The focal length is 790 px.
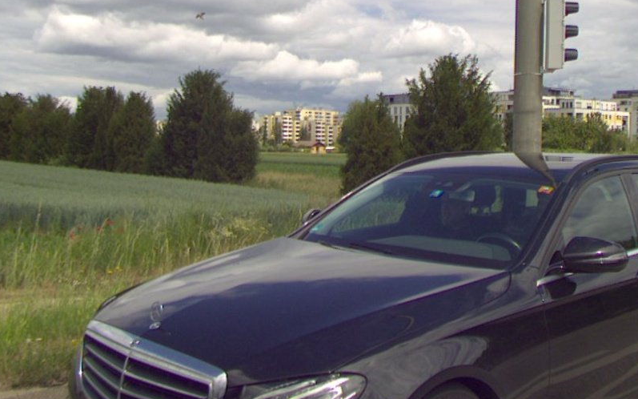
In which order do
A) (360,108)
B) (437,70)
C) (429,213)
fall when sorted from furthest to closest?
1. (360,108)
2. (437,70)
3. (429,213)

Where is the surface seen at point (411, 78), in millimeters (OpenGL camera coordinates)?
(3166, 3998, -27108)

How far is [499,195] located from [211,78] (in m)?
34.8

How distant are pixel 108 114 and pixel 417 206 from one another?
1757 inches

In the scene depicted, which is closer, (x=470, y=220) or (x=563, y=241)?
(x=563, y=241)

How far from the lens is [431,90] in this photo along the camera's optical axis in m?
26.3

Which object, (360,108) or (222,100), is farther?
(222,100)

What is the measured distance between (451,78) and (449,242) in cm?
2185

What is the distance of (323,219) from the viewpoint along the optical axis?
4651mm

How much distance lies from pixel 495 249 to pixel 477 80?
72.7 ft

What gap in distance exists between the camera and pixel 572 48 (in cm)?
992

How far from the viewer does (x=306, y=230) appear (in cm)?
460

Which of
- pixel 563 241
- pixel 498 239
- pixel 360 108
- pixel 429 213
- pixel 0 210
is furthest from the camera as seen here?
pixel 360 108

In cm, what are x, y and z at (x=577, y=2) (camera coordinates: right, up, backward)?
(319, 234, -984)

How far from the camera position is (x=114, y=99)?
157ft

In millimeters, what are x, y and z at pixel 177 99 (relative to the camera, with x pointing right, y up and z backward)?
(-7032, 4769, -38922)

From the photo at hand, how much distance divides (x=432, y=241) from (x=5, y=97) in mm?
62176

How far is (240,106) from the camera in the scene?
38.0m

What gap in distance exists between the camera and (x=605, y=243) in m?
4.32

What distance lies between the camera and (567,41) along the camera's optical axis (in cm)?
987

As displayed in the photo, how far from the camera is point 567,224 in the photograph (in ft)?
13.9

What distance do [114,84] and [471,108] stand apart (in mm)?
27929
